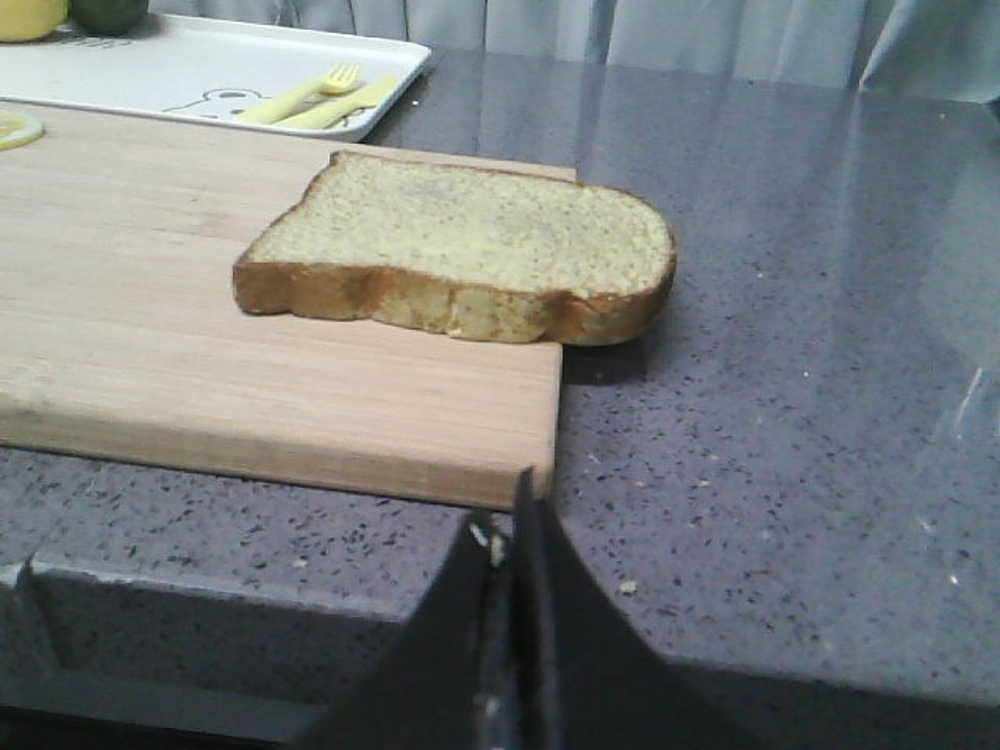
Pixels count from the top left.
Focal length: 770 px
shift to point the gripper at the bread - Left: 22 mm, up: 12 mm.
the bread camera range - 268 mm.
